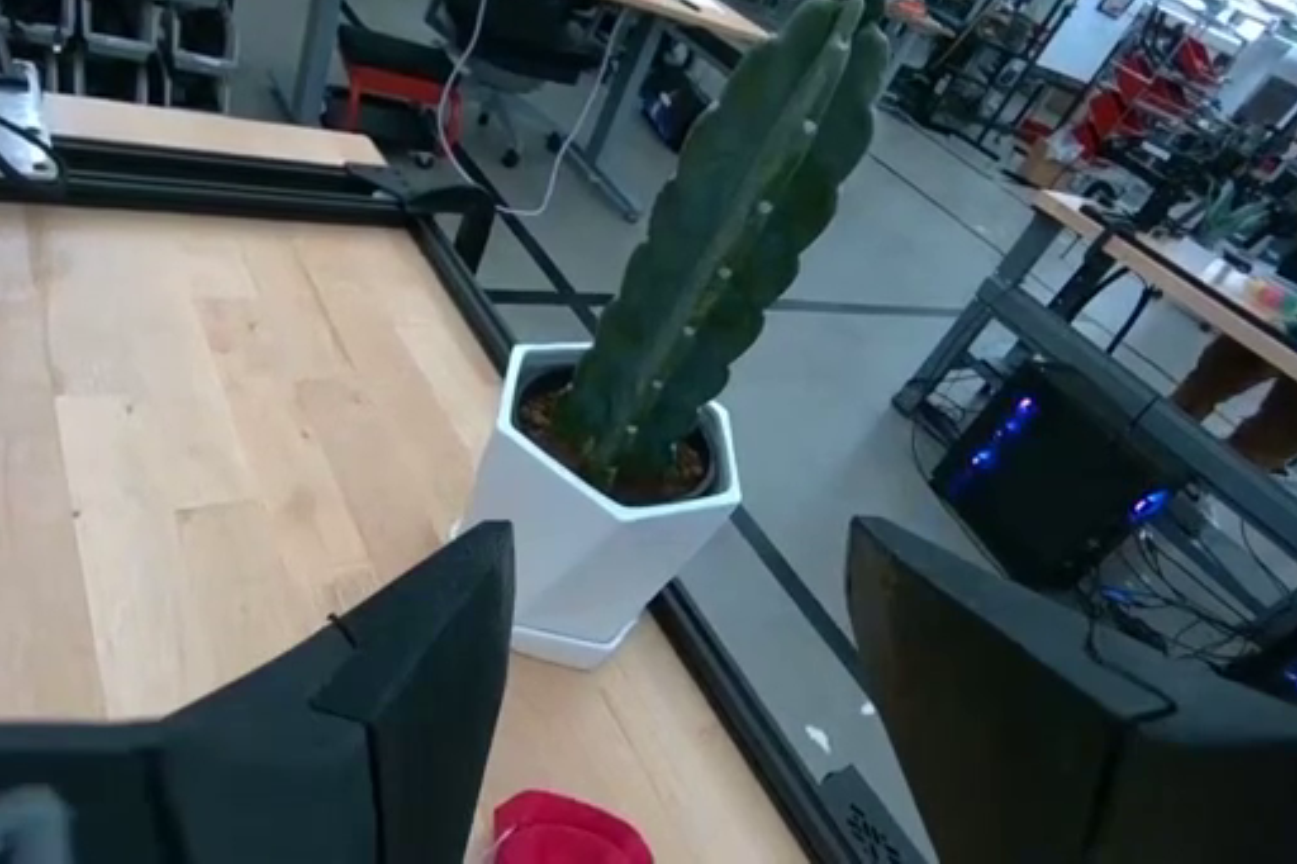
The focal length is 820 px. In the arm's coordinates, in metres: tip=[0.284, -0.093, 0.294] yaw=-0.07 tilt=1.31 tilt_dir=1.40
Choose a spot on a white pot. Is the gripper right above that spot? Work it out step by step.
White pot: pixel (609, 523)
Going straight down, the gripper lands: below the image
Error right in the image: about 0.058 m
Error up in the image: about 0.198 m
Image right, in the arm's axes = (cos(yaw), sin(yaw)) = (cos(-0.07), sin(-0.07)) = (0.998, -0.070)
Image up, in the arm's axes = (-sin(yaw), cos(yaw)) = (0.070, 0.998)
Move = error right * image right + error up * image up = 0.058 * (0.998, -0.070) + 0.198 * (0.070, 0.998) = (0.072, 0.194) m
New position = tip + move = (0.284, -0.093) + (0.072, 0.194) = (0.356, 0.101) m
Distance to move = sqrt(0.072^2 + 0.194^2) = 0.207 m
Lined up (within 0.02 m)? 0.207 >= 0.02, so no
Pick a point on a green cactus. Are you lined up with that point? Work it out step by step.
Green cactus: pixel (735, 219)
Going straight down, the gripper lands: below the image
Error right in the image: about 0.062 m
Error up in the image: about 0.243 m
Image right, in the arm's axes = (cos(yaw), sin(yaw)) = (cos(-0.07), sin(-0.07)) = (0.998, -0.070)
Image up, in the arm's axes = (-sin(yaw), cos(yaw)) = (0.070, 0.998)
Move = error right * image right + error up * image up = 0.062 * (0.998, -0.070) + 0.243 * (0.070, 0.998) = (0.079, 0.238) m
New position = tip + move = (0.284, -0.093) + (0.079, 0.238) = (0.363, 0.145) m
Distance to move = sqrt(0.079^2 + 0.238^2) = 0.251 m
Lined up (within 0.02 m)? 0.251 >= 0.02, so no
